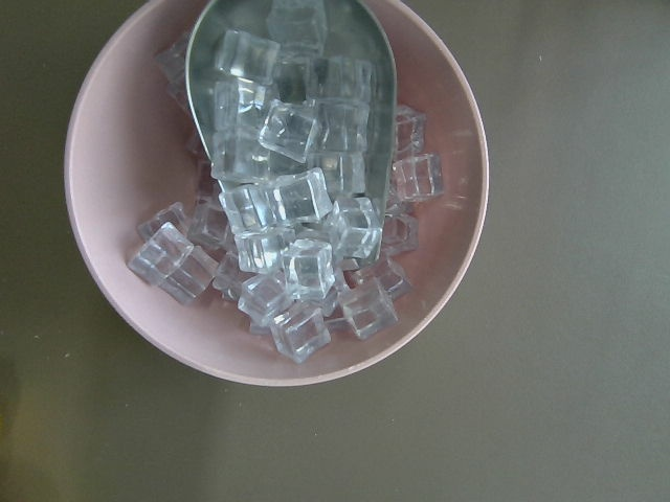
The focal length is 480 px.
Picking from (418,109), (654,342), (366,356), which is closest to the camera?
(366,356)

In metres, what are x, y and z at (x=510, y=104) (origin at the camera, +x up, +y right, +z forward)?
(0.098, 0.117, 0.325)

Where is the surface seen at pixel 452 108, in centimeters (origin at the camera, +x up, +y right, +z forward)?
(7.2, 5.9, 24.5)

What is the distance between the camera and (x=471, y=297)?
1.096ft

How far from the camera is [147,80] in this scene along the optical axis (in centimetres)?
25.1

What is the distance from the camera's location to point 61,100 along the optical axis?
31.4 cm

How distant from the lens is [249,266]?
248mm

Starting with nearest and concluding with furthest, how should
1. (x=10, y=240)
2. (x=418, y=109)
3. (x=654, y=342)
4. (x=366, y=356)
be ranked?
(x=366, y=356) → (x=418, y=109) → (x=10, y=240) → (x=654, y=342)

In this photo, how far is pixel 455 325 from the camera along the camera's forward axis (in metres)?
0.34

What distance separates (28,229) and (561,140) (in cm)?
36.1

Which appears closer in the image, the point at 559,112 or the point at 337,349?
the point at 337,349

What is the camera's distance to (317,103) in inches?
9.29

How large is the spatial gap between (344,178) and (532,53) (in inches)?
7.08

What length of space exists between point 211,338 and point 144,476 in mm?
147

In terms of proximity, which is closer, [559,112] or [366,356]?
[366,356]

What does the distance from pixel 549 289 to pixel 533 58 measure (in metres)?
0.16

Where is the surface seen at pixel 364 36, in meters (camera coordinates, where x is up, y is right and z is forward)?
(0.096, 0.013, 0.218)

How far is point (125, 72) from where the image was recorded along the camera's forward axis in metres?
0.24

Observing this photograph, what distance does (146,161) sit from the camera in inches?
10.74

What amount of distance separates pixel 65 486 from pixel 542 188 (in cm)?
38.7

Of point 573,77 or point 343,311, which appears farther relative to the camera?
point 573,77

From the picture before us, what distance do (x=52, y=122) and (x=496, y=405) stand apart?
355 mm

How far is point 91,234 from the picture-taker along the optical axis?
23.3cm
